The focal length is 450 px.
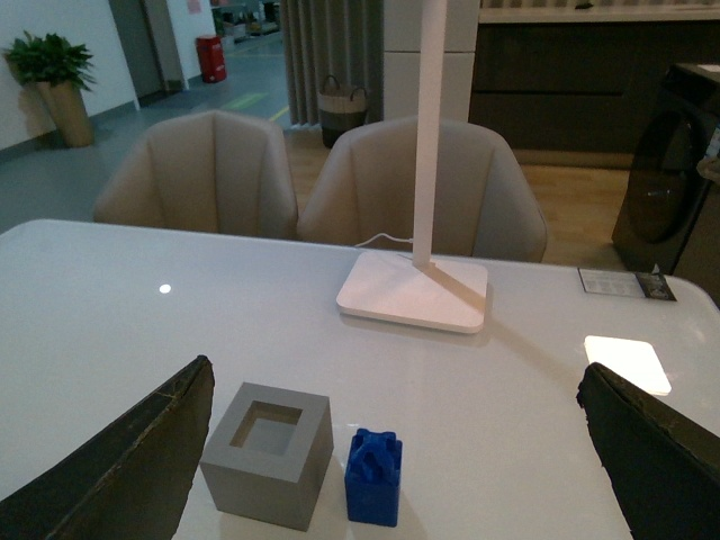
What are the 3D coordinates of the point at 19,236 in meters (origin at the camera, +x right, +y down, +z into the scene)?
(-0.680, -0.077, 0.885)

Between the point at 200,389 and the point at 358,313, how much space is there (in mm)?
547

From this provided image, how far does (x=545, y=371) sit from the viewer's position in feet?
1.813

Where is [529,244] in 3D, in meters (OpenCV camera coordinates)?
(0.307, -0.056, 0.814)

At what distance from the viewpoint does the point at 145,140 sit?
985 mm

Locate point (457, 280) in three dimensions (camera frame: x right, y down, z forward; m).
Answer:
(0.146, 0.008, 0.679)

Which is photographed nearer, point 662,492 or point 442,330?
point 662,492

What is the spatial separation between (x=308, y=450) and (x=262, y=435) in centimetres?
5.2

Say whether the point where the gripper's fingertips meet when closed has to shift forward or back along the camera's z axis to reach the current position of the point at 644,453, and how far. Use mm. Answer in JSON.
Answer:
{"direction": "back", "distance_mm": 21}

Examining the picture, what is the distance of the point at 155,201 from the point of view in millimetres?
1003

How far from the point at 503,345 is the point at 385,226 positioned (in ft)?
1.339

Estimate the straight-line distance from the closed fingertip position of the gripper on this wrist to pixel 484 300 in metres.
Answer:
0.564

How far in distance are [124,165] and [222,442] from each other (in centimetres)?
81.9

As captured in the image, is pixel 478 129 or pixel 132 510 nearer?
pixel 132 510

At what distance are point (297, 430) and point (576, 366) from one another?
371 millimetres

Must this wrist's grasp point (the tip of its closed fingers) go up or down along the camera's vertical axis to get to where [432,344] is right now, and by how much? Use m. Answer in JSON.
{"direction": "down", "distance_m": 0.070}

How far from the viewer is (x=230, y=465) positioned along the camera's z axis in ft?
1.131

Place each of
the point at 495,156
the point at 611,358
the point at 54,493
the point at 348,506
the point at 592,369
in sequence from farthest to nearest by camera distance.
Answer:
the point at 495,156
the point at 611,358
the point at 348,506
the point at 592,369
the point at 54,493

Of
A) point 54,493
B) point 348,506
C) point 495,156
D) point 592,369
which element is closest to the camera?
point 54,493

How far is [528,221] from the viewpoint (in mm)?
818

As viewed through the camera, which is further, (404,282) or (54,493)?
(404,282)

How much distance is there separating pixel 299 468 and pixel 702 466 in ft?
1.058

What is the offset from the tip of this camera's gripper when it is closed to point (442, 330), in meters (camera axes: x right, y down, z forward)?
(0.106, 0.053, 0.519)

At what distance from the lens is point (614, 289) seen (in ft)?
2.222

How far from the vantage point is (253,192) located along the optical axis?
0.974 meters

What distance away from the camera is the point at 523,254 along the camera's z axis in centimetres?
82.3

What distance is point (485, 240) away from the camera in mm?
883
